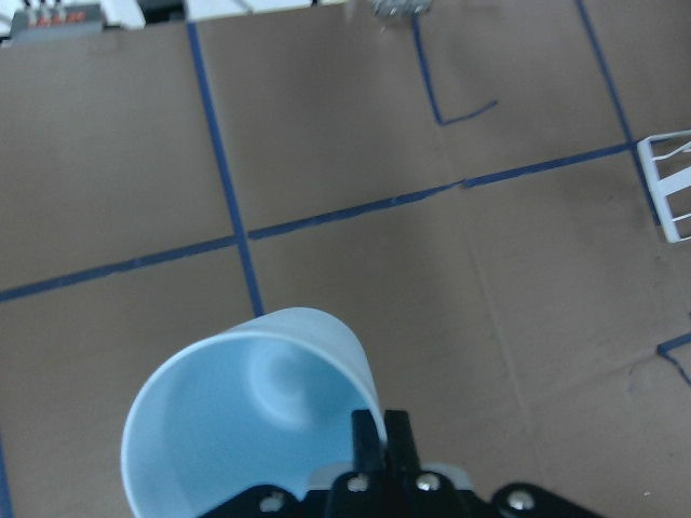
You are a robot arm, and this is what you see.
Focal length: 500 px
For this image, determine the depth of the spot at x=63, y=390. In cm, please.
approx. 44.1 cm
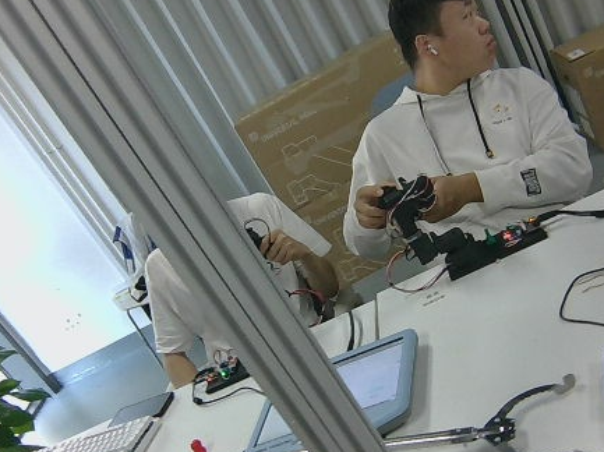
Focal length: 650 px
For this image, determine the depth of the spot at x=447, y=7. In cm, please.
approx. 141.9 cm
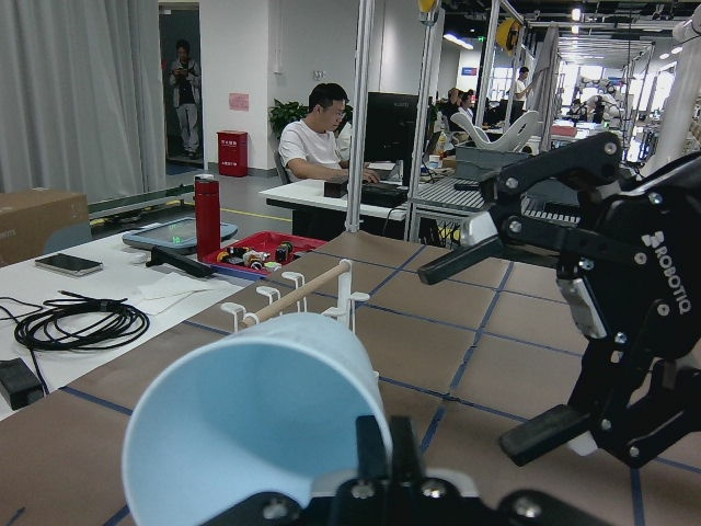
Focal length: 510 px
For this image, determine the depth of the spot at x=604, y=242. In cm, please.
approx. 22.1 cm
